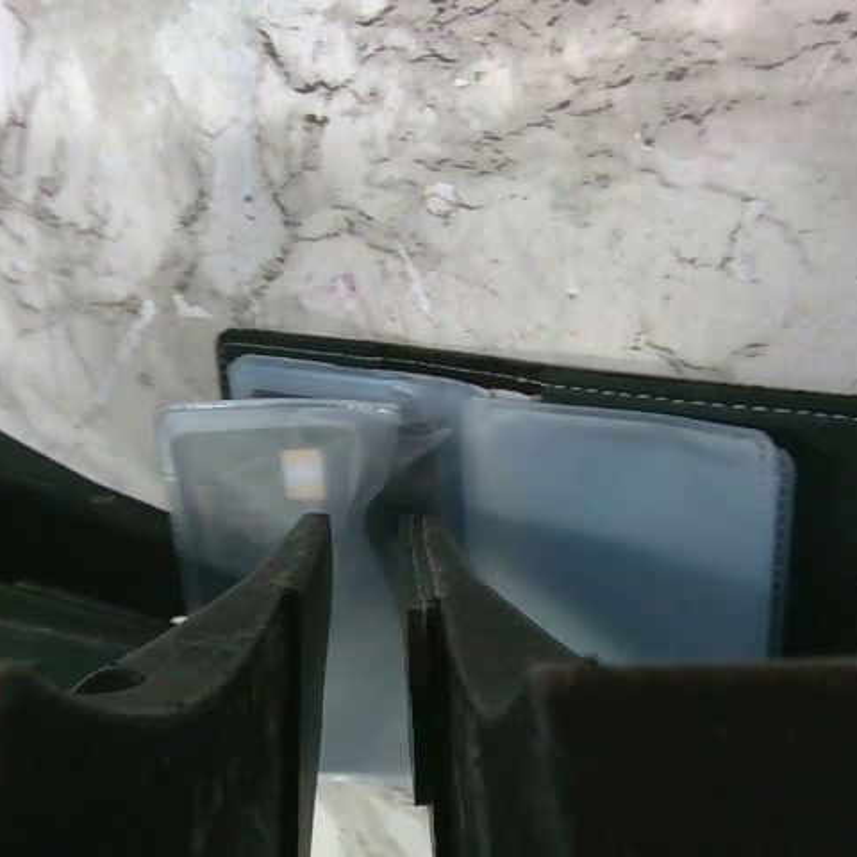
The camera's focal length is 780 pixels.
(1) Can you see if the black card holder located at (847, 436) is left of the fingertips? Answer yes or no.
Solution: No
